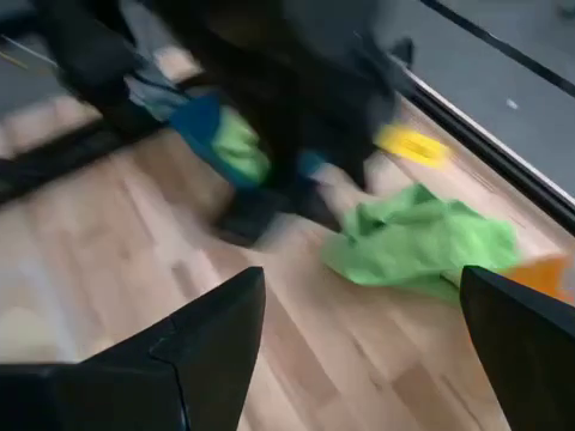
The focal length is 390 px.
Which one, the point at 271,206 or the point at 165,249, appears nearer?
the point at 271,206

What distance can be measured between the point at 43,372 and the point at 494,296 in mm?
83

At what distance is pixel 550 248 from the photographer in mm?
416

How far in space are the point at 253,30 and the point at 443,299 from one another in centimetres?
34.2

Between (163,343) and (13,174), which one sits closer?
(163,343)

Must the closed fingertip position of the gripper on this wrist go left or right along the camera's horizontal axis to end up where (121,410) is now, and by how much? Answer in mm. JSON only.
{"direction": "left", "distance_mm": 42}

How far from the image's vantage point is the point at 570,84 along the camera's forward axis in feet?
5.590

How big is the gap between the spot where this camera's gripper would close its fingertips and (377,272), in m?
0.311

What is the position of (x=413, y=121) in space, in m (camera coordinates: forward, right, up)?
(0.554, 0.185, 0.138)

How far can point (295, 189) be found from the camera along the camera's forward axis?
267 millimetres

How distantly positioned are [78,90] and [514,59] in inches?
80.77

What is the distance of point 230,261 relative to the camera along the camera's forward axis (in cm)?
48.0

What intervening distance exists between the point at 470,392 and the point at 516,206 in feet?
0.761

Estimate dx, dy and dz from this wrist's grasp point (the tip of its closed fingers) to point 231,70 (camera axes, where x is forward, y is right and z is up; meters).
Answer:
(0.115, -0.054, 0.100)

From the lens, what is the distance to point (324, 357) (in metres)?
0.400

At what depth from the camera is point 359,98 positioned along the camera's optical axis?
21.0 centimetres

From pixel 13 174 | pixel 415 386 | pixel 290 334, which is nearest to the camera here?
pixel 415 386

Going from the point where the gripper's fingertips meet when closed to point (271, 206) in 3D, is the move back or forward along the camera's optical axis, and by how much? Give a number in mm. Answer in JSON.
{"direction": "forward", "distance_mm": 147}

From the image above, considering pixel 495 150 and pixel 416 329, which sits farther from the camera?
pixel 495 150

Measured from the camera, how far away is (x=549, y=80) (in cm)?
174.2

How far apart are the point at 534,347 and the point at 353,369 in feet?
1.134

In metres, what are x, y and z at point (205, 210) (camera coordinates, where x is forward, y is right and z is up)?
(0.528, -0.106, 0.007)

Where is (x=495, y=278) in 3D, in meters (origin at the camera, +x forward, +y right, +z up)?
(0.090, 0.050, -0.015)

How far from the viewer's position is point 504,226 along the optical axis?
0.413 metres

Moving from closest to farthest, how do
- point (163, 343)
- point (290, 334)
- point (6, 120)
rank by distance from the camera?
point (163, 343)
point (290, 334)
point (6, 120)

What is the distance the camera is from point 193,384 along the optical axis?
0.214 feet

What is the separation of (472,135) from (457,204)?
144 millimetres
